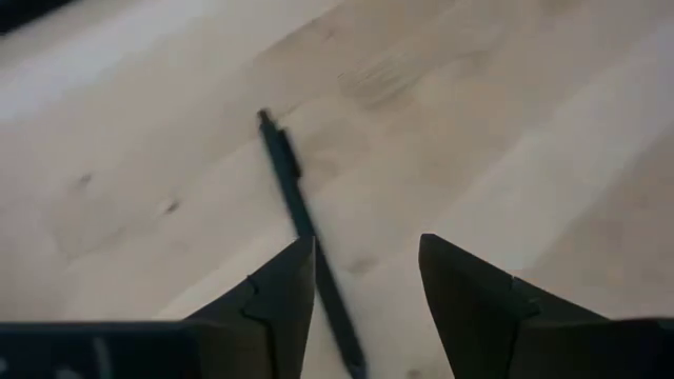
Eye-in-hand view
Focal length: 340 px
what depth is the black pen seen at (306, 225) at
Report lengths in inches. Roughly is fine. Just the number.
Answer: 7
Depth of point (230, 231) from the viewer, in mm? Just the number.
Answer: 167
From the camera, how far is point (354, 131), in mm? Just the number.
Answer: 188
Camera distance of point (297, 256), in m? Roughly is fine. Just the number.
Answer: 0.09
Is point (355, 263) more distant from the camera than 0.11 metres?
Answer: Yep
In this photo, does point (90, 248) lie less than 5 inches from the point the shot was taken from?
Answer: Nope
